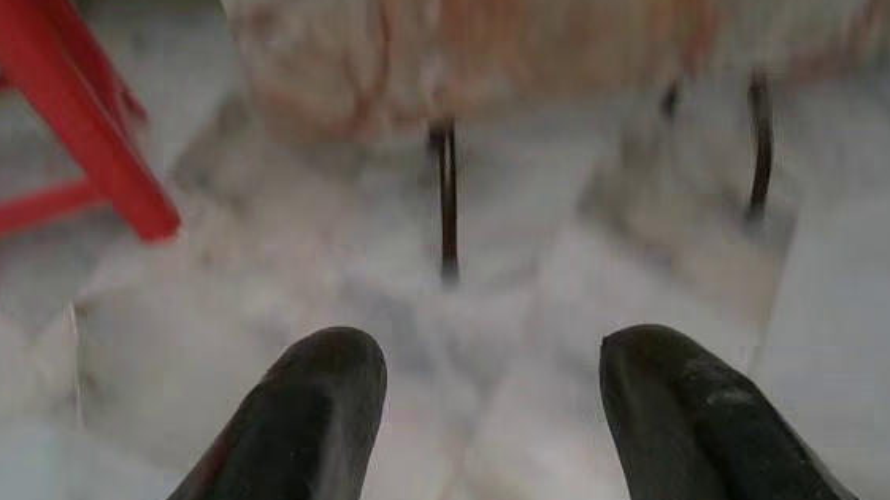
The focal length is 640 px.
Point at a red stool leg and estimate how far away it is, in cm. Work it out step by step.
Position in the image: (46, 83)
Edges: (45, 118), (88, 86)
Size in pixels = √((88 − 45)² + (118 − 86)²) = 54 px
Physical size ≈ 6.5 cm
Distance = focal length × physical size ÷ size in pixels = 640 × 6.5 ÷ 54 = 77.0 cm
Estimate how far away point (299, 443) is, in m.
0.07
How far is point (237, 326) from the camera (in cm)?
87.5
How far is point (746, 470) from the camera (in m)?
0.06
